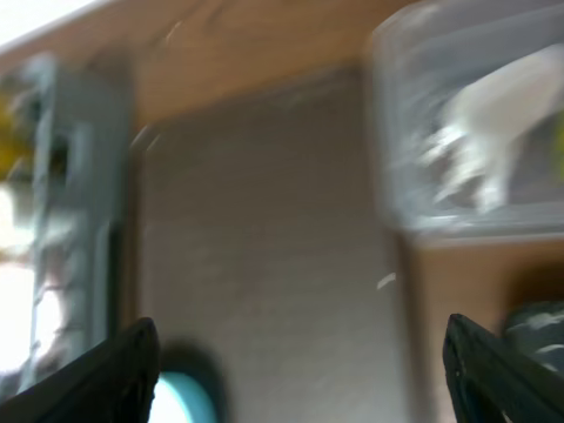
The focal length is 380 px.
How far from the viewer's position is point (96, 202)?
414 mm

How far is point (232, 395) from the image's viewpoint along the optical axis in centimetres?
35.3

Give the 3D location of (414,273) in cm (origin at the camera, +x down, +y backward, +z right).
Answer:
(4.9, -29.8, 10.4)

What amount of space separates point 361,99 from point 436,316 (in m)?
0.194

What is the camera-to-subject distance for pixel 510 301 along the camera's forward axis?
10.47 inches

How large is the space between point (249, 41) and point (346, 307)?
0.290m

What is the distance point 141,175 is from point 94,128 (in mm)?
70

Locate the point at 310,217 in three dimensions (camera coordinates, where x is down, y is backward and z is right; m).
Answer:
(0.006, -0.344, 0.026)

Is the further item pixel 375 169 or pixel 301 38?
pixel 301 38

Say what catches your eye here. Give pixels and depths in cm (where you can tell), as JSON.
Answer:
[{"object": "napkin", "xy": [496, 123], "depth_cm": 26.4}, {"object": "clear tub", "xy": [532, 212]}]

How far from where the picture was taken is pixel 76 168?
15.86 inches

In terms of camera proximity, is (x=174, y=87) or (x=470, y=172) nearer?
(x=470, y=172)

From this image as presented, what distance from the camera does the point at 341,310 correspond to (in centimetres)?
31.9

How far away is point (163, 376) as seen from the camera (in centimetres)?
37.9

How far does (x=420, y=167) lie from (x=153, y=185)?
0.288 metres

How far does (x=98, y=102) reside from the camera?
43.2 centimetres

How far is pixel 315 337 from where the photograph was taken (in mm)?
326

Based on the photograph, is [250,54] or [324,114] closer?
[324,114]
